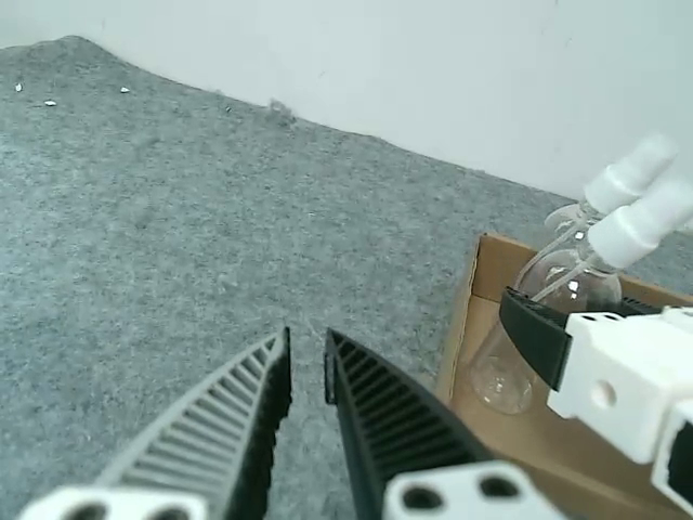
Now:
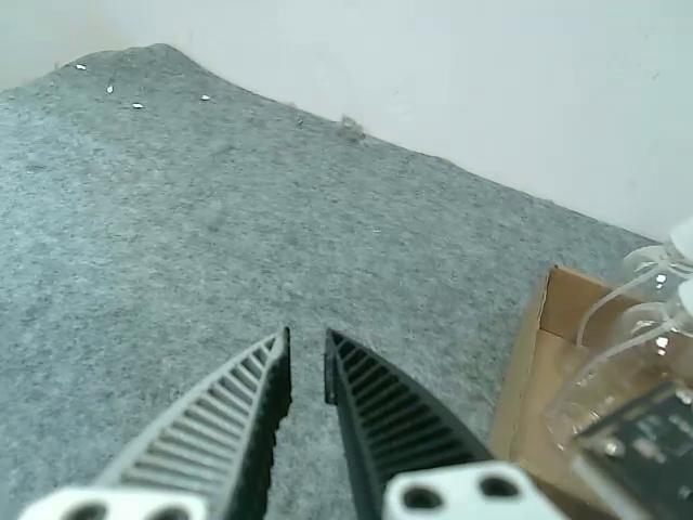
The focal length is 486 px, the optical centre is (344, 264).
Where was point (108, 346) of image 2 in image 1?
[33, 358]
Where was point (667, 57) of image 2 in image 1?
[579, 22]
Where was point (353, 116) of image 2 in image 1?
[282, 100]
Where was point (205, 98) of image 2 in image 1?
[124, 90]
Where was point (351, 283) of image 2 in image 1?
[288, 269]
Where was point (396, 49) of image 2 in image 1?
[319, 28]
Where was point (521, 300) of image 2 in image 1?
[457, 270]
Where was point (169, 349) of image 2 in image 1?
[99, 355]
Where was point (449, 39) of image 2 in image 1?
[370, 15]
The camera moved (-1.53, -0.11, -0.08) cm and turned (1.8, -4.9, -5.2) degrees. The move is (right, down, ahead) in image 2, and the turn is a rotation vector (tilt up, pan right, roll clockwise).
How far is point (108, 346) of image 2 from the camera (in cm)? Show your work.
Match in image 1: (33, 358)
Lens distortion: small
Corrected for the turn = (33, 358) rotated by (-1.8, 4.9, 5.2) degrees = (80, 343)
Parallax in x = 80 - 108 = -28 px
Pixels from centre = 80 - 344 = -264 px
Depth = (focal length · move right - pixels from centre · move ahead) / parallax = (486 · (-1.53) - (-264) · (-0.08)) / (-28) = (-743.58 - 21.12) / (-28) = -764.7 / (-28) = 27.3 cm
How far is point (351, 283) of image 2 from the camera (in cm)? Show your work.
Match in image 1: (288, 269)
Lens distortion: small
Corrected for the turn = (288, 269) rotated by (-1.8, 4.9, 5.2) degrees = (329, 281)
Parallax in x = 329 - 351 = -22 px
Pixels from centre = 329 - 344 = -15 px
Depth = (focal length · move right - pixels from centre · move ahead) / parallax = (486 · (-1.53) - (-15) · (-0.08)) / (-22) = (-743.58 - 1.2) / (-22) = -744.78 / (-22) = 33.9 cm
